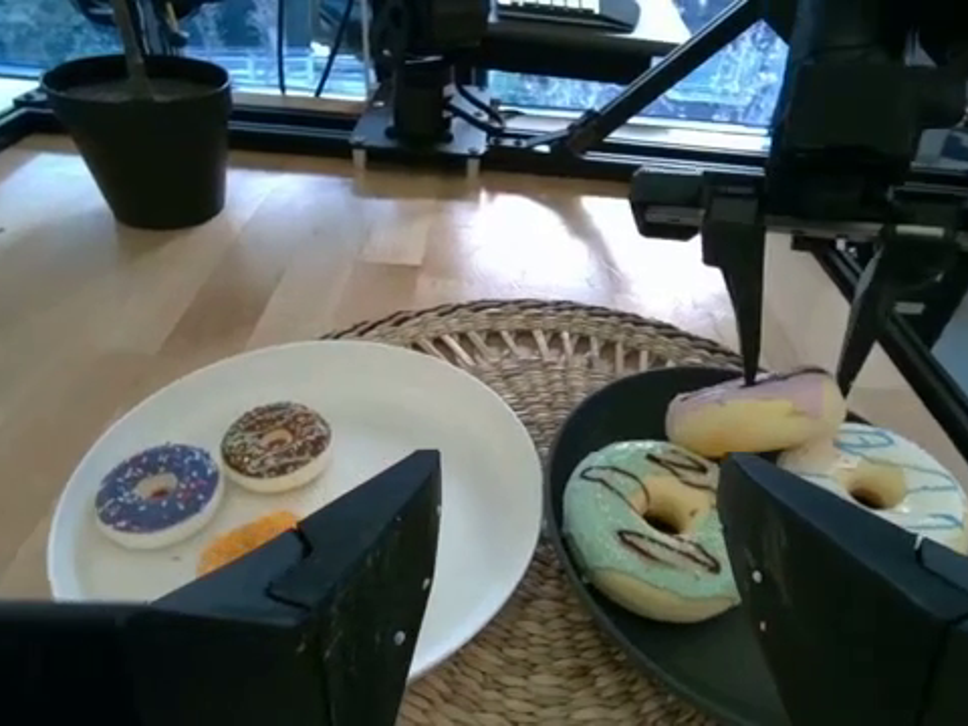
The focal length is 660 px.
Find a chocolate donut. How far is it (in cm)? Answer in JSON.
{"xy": [275, 446], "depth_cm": 27.9}
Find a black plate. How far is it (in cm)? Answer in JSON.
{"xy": [700, 656], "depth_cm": 22.8}
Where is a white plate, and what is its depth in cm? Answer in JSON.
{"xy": [402, 404], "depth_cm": 32.7}
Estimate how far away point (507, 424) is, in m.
0.307
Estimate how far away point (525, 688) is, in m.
0.224
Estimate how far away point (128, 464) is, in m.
0.259
